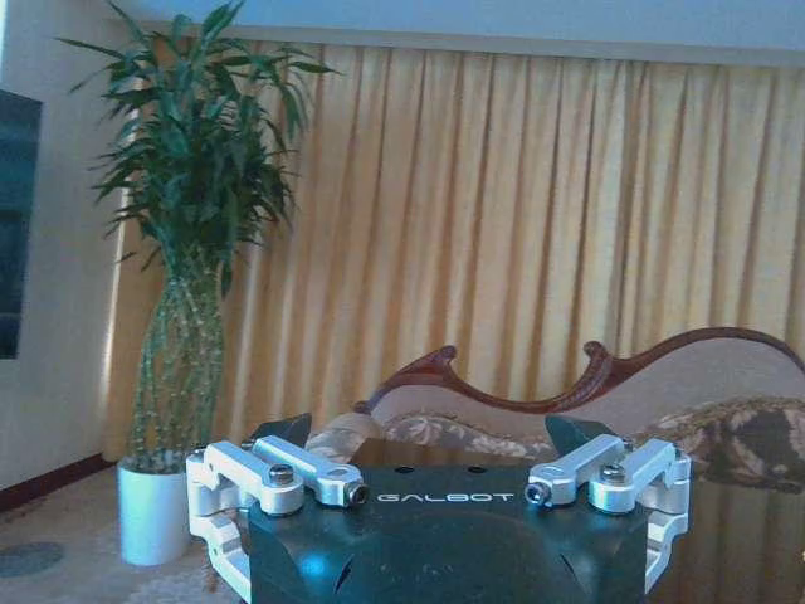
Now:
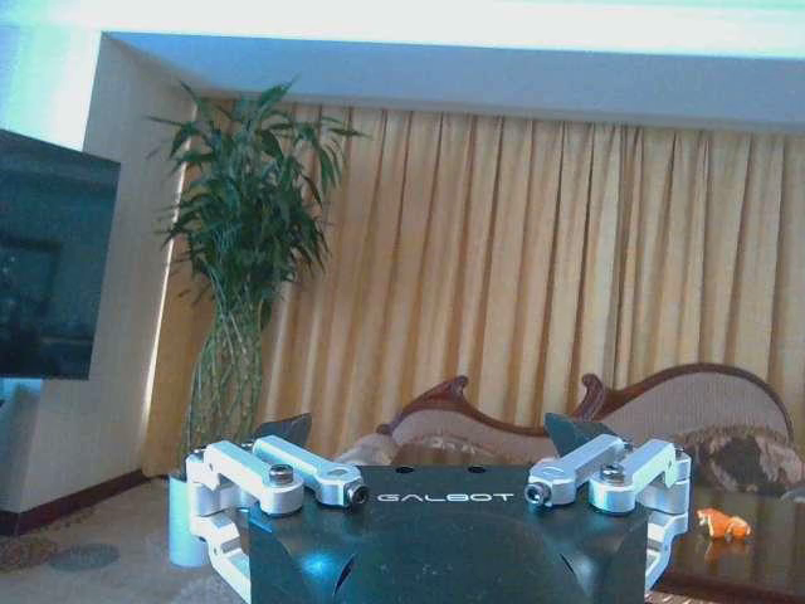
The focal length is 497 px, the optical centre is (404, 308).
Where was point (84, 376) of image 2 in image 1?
[11, 355]
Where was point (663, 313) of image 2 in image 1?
[671, 274]
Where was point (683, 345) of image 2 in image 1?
[693, 308]
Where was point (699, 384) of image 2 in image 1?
[717, 351]
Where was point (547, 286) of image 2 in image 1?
[544, 245]
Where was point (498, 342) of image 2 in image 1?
[490, 308]
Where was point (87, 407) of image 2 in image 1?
[28, 388]
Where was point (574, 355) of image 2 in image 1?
[573, 320]
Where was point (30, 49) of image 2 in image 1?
out of view
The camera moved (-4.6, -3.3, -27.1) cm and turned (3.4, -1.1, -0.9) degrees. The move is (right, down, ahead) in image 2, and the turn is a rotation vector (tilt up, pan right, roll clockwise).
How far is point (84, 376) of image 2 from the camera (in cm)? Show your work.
Same point in image 1: (11, 355)
Lens distortion: small
With the camera's turn undone = (11, 355) rotated by (-3.4, 1.1, 0.9) degrees = (23, 378)
Parallax in x = 23 - 84 = -61 px
Pixels from centre = 23 - 404 = -381 px
Depth = (focal length * move right - pixels from centre * move ahead) / parallax = (497 * (-4.6) - (-381) * (-27.1)) / (-61) = (-2286.2 - 10325.1) / (-61) = -12611.3 / (-61) = 206.7 cm
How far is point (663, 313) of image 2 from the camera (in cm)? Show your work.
Same point in image 1: (671, 274)
Lens distortion: small
With the camera's turn undone = (671, 274) rotated by (-3.4, 1.1, 0.9) degrees = (683, 308)
Parallax in x = 683 - 663 = 20 px
Pixels from centre = 683 - 404 = 279 px
Depth = (focal length * move right - pixels from centre * move ahead) / parallax = (497 * (-4.6) - 279 * (-27.1)) / 20 = (-2286.2 - (-7560.9)) / 20 = 5274.7 / 20 = 263.7 cm
